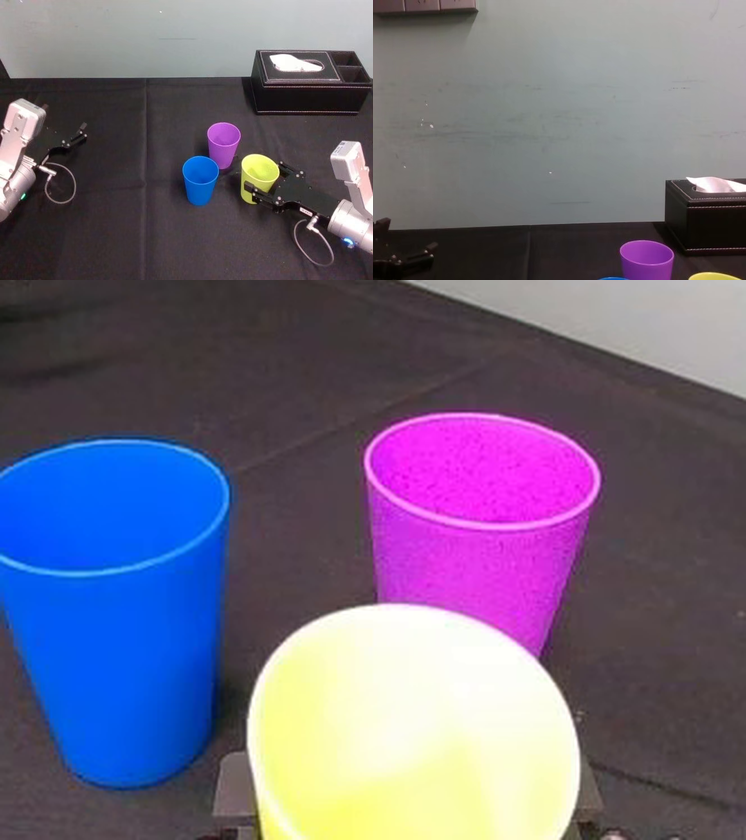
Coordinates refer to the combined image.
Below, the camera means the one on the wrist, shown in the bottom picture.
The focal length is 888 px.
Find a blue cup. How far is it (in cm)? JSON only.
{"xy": [108, 605], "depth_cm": 20.0}
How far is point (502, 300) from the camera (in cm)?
90.4
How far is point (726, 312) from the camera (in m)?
0.729
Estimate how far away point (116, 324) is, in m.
0.543
